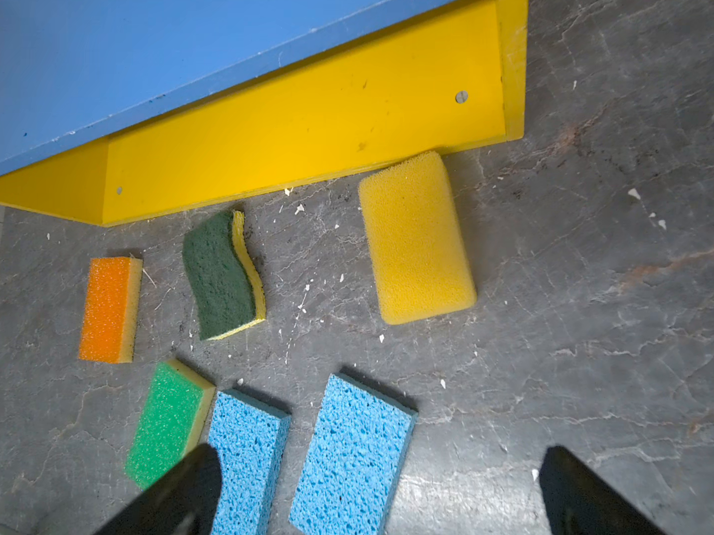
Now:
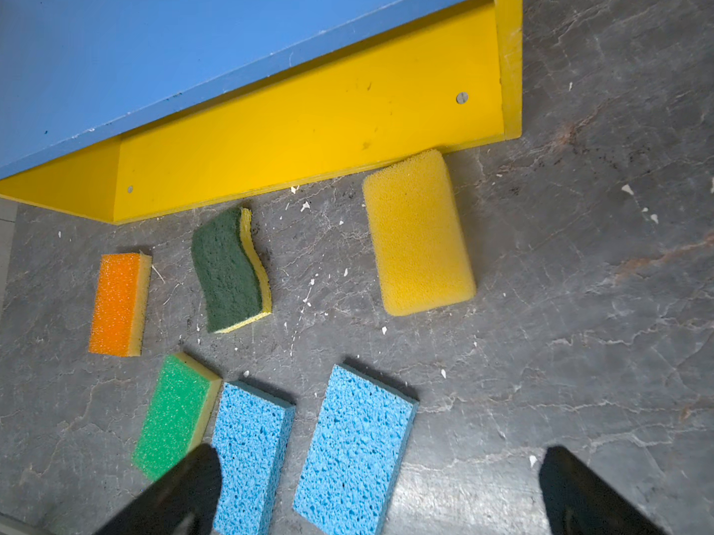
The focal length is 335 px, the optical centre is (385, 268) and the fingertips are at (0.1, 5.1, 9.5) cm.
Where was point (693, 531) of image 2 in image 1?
out of view
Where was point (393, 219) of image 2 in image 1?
[390, 224]
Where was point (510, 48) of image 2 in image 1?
[514, 46]
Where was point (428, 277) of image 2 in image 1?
[427, 285]
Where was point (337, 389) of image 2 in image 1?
[333, 400]
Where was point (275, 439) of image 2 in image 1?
[270, 450]
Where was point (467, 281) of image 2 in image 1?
[467, 289]
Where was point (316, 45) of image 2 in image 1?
[307, 43]
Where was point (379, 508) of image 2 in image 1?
[377, 522]
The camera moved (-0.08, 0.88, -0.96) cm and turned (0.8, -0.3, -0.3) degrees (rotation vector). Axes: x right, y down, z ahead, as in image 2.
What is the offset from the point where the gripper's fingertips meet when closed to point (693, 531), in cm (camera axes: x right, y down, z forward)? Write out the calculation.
Same point in image 1: out of view, so can't triangulate
Estimated depth ~ 19.8 cm
Right of the camera ~ 18.3 cm
Down from the camera ~ 14.5 cm
From the fingertips = (right, down, depth) - fingertips = (18.3, 14.5, 19.8) - (0.1, 5.1, 9.5) = (18.2, 9.4, 10.3) cm
Between the fingers? no
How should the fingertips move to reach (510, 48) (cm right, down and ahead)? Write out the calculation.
Same point in image 1: (514, 46)
Lens distortion: small
Corrected for the turn = (514, 46) rotated by (-0.8, 0.3, 0.3) degrees = (516, 53)
Disparity in x = 516 - 510 = 6 px, too small to triangulate
Estimated depth ~ 17.5 cm
Right of the camera ~ 6.6 cm
Down from the camera ~ -10.8 cm
From the fingertips = (right, down, depth) - fingertips = (6.6, -10.8, 17.5) - (0.1, 5.1, 9.5) = (6.5, -15.9, 8.0) cm
Between the fingers? no
